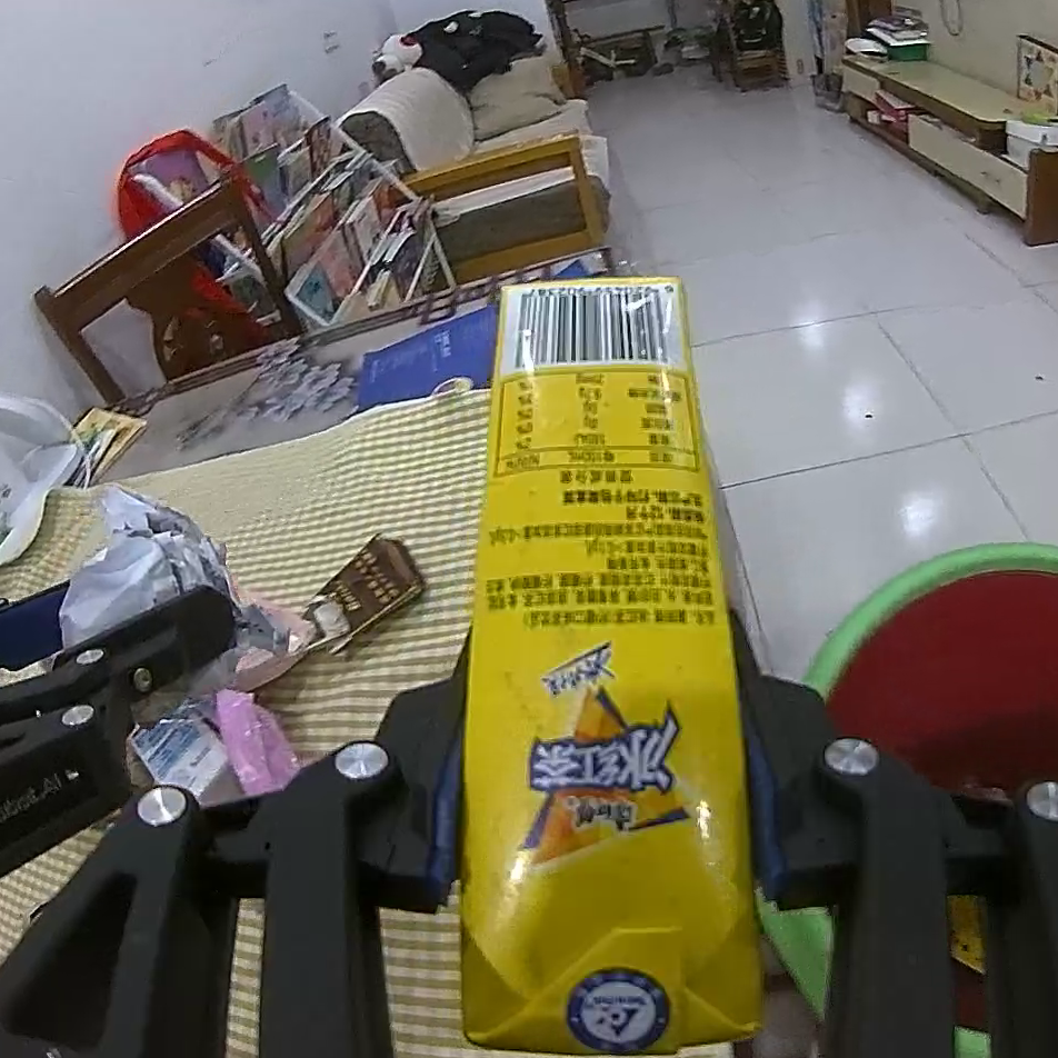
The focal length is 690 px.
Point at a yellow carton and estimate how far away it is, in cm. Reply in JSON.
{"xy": [608, 870], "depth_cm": 7.5}
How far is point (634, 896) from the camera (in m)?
0.07
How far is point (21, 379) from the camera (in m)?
0.74
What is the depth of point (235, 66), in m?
1.45
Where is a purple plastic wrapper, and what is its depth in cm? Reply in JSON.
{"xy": [262, 756], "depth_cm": 30.6}
